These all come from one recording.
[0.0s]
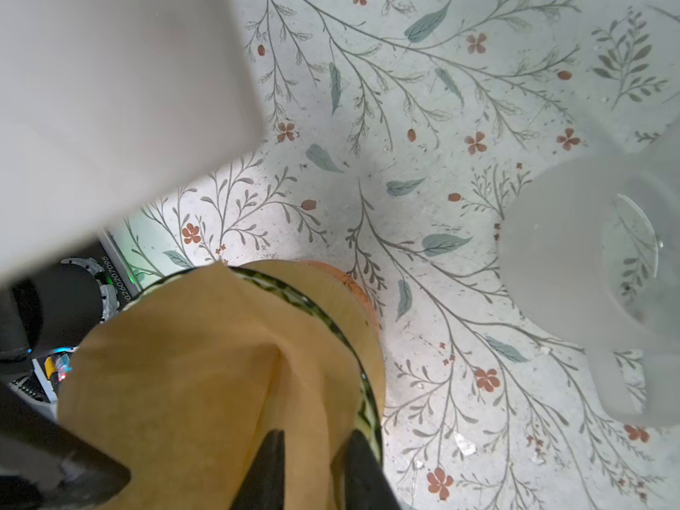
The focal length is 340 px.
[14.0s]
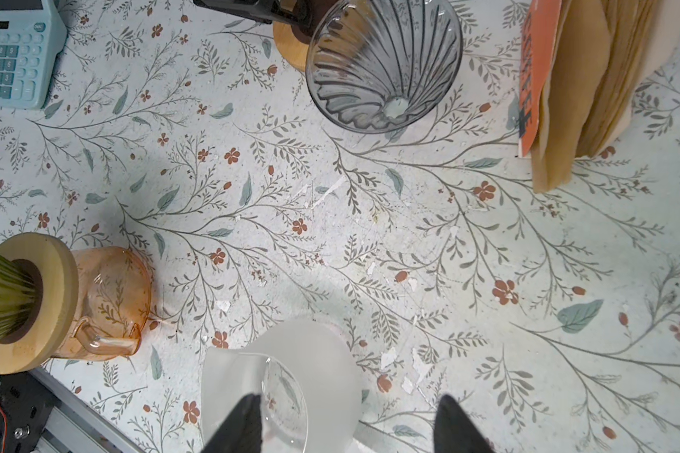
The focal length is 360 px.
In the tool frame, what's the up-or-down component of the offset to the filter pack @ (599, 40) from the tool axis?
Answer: 78 millimetres up
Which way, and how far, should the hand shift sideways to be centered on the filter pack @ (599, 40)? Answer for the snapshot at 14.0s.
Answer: 144 millimetres right
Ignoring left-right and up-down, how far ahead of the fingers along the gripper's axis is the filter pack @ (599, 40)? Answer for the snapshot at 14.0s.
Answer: around 156 millimetres
